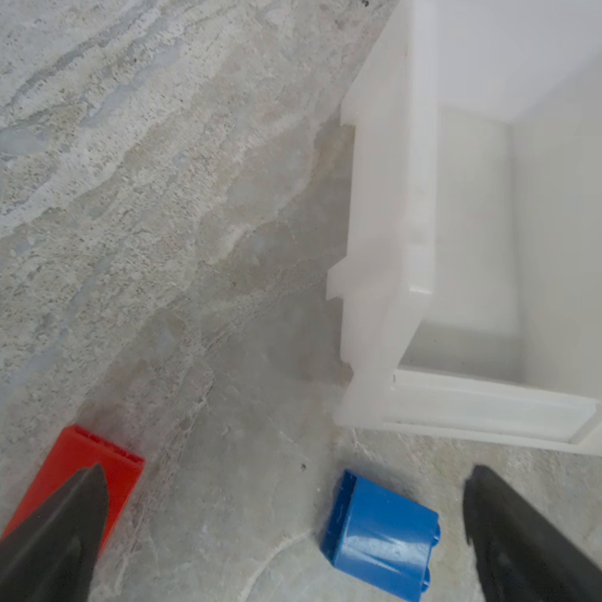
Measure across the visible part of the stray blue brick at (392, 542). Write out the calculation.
Real size ≈ 4.1 cm
Endpoints: (330, 514), (429, 559)
Size in pixels = √((429 − 330)² + (559 − 514)²) = 109 px
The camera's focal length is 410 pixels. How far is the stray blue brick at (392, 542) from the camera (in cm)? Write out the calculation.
Depth = focal length × real size ÷ size in pixels = 410 × 4.1 ÷ 109 = 15.4 cm
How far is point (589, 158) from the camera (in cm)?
18.9
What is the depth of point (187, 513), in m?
0.16
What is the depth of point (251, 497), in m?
0.16
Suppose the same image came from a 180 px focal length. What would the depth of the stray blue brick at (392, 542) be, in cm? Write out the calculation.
Depth = focal length × real size ÷ size in pixels = 180 × 4.1 ÷ 109 = 6.8 cm
